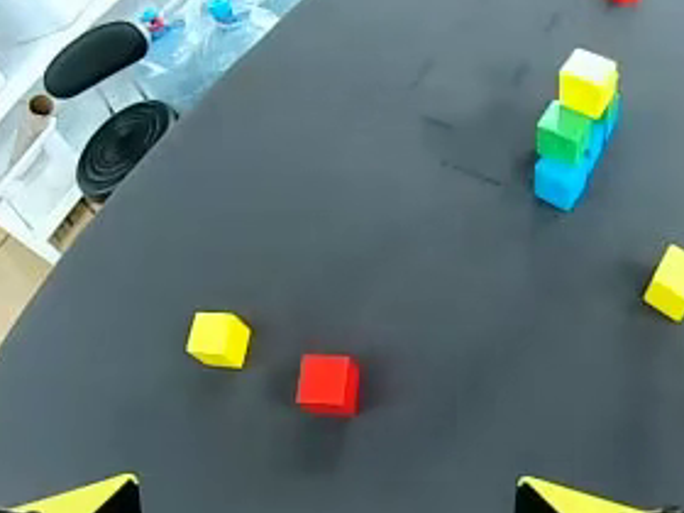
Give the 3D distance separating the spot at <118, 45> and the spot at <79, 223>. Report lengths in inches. Best guess: 29.6 inches.
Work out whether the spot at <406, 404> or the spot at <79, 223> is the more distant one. The spot at <79, 223> is farther.
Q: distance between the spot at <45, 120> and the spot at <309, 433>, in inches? The distance is about 55.5 inches.
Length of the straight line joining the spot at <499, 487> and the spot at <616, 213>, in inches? About 8.1 inches.
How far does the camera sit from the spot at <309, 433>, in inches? It's roughly 12.5 inches from the lens.
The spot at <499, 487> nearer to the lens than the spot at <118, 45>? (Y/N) Y.
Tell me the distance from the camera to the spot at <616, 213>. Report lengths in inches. Around 13.1 inches.
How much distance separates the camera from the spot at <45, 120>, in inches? I'd estimate 51.5 inches.
